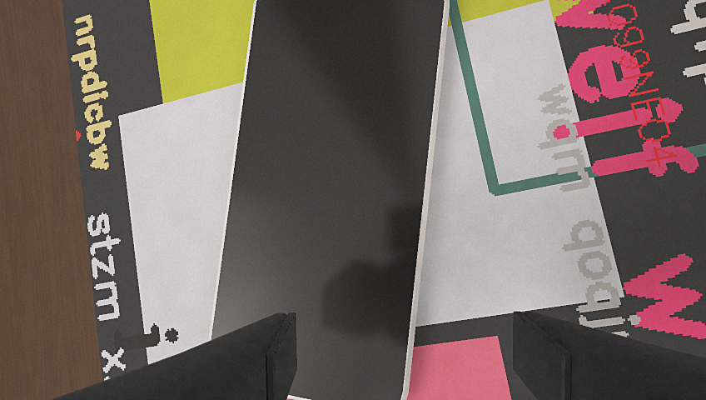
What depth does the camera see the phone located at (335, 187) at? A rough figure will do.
Roughly 142 mm.
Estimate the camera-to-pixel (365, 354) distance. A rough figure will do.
Around 135 mm.
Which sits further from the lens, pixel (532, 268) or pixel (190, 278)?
My answer is pixel (190, 278).
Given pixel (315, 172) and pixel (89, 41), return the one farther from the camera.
Pixel (89, 41) is the more distant one.
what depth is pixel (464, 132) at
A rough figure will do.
Looks like 143 mm.
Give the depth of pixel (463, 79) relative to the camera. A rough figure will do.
The depth is 144 mm.
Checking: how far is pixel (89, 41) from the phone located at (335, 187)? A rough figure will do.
Around 138 mm, point to point.
